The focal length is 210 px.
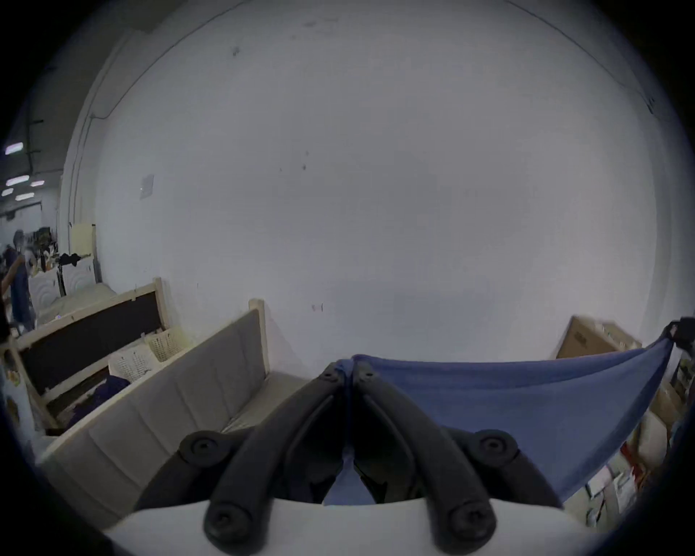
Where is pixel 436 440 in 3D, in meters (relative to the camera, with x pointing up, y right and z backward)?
(-0.049, 0.027, -0.046)

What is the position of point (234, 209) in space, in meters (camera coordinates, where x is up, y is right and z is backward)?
(0.307, -0.501, -0.793)

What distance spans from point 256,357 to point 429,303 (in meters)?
0.754

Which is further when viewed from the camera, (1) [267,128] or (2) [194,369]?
(1) [267,128]

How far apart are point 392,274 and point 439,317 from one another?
0.251 m

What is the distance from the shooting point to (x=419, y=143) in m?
0.591

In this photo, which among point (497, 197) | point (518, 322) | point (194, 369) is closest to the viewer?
point (194, 369)

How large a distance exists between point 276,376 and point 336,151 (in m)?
1.027

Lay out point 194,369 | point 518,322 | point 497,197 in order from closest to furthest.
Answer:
point 194,369 < point 497,197 < point 518,322

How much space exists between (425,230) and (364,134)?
41.0 cm

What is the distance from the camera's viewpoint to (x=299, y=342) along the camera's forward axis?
88.1 cm

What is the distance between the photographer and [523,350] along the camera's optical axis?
0.681m

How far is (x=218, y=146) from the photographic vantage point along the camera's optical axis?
2.400 ft

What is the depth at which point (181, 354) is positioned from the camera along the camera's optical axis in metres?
0.449

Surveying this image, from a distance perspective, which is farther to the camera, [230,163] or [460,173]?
[230,163]

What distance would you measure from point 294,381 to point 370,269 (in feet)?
2.103

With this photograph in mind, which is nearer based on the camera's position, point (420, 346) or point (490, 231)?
point (490, 231)

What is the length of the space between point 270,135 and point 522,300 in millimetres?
1239

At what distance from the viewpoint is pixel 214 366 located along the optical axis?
550 millimetres

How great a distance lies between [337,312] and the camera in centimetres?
80.7

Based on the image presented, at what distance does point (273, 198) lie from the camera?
0.748 meters

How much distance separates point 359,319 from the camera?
796mm

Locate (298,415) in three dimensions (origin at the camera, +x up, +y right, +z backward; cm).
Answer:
(-4.9, -1.8, -6.2)
